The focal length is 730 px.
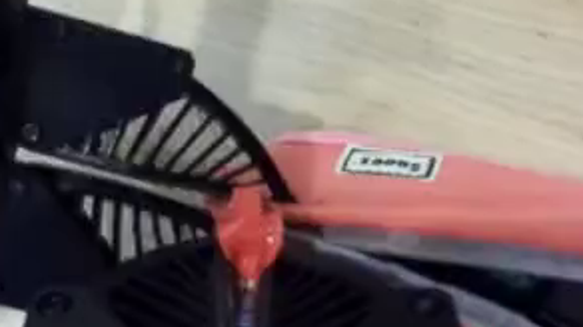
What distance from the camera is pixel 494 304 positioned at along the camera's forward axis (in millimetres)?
254

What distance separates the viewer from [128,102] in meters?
0.208

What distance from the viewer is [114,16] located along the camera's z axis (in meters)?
0.366

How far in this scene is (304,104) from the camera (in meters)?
0.332

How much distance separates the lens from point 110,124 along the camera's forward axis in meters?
0.207

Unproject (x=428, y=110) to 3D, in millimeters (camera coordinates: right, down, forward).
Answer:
(58, -22, 318)

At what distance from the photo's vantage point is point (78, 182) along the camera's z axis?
21.1 cm

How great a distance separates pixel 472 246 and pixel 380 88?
104mm

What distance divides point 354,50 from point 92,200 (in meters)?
0.154

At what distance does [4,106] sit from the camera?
203mm

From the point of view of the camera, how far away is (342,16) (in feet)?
1.099

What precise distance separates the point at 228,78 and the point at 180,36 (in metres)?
0.034

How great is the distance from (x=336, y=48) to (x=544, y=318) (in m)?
0.145

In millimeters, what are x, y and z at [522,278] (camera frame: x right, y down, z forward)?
(81, 41, 264)

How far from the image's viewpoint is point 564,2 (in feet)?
1.020

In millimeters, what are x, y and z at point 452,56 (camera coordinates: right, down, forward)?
(68, -45, 319)
